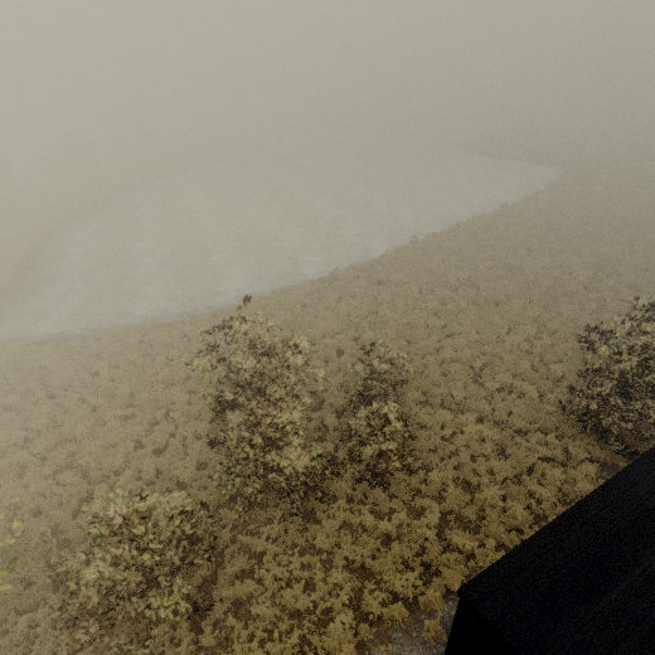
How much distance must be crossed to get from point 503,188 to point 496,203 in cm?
548

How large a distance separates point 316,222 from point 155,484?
1031 inches

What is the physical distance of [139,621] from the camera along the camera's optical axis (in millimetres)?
9787

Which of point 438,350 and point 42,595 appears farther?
point 438,350

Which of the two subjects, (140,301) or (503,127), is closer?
(140,301)

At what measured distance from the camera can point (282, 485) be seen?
10199 millimetres

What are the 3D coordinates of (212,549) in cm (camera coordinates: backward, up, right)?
(-1108, -612, -317)

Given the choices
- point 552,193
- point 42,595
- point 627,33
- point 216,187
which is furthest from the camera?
point 627,33

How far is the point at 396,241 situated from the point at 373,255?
3.03m

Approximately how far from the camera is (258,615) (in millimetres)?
9726

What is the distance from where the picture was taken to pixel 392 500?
38.8 ft

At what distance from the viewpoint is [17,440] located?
47.6 feet

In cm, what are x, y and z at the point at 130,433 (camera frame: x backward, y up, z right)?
(-1442, -379, -701)

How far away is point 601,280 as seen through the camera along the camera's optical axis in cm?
2205

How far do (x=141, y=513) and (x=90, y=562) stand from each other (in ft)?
3.93

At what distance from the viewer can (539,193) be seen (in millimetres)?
34621

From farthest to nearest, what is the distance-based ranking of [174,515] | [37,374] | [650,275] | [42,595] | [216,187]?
[216,187], [650,275], [37,374], [42,595], [174,515]

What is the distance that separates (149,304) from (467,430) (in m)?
18.8

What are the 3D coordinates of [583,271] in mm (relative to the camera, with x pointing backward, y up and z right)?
(-22103, 3098, 14204)

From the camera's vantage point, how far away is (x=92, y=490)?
12993mm
